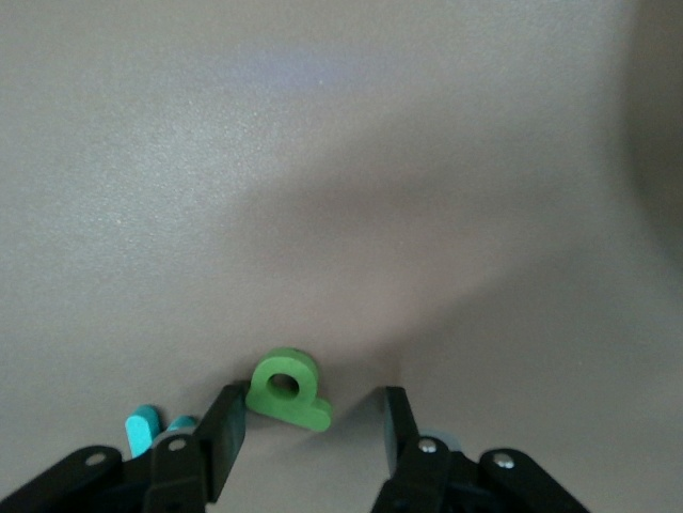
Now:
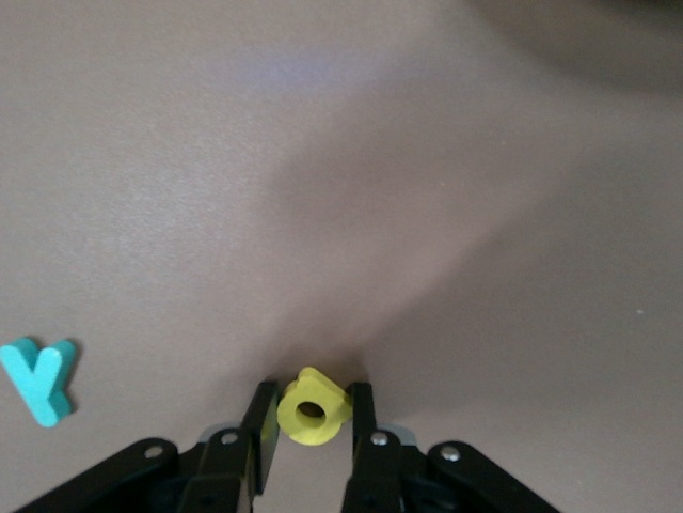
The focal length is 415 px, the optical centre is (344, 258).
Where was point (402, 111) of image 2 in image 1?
[570, 294]
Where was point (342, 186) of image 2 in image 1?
[497, 343]
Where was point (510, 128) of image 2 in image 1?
[654, 331]
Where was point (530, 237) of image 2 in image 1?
[643, 424]
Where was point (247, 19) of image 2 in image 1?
[461, 181]
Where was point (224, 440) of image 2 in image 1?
on the gripper
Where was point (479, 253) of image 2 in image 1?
[595, 427]
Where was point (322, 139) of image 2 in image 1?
[493, 299]
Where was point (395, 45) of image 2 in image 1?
[582, 238]
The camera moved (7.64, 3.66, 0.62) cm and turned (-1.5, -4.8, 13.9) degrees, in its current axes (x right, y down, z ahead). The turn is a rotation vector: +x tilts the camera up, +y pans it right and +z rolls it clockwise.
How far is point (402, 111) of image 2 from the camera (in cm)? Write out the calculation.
Same point in image 1: (570, 294)
Lens distortion: small
Corrected for the turn = (570, 294) rotated by (1.5, 4.8, -13.9) degrees = (618, 222)
Parallax in x = 618 - 402 = 216 px
Pixels from centre = 618 - 344 = 274 px
Depth = (focal length * move right - pixels from centre * move ahead) / parallax = (415 * 7.64 - 274 * 0.62) / 216 = (3170.6 - 169.88) / 216 = 3000.72 / 216 = 13.9 cm
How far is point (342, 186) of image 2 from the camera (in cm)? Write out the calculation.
Same point in image 1: (497, 343)
Lens distortion: small
Corrected for the turn = (497, 343) rotated by (1.5, 4.8, -13.9) degrees = (552, 290)
Parallax in x = 552 - 342 = 210 px
Pixels from centre = 552 - 344 = 208 px
Depth = (focal length * move right - pixels from centre * move ahead) / parallax = (415 * 7.64 - 208 * 0.62) / 210 = (3170.6 - 128.96) / 210 = 3041.64 / 210 = 14.5 cm
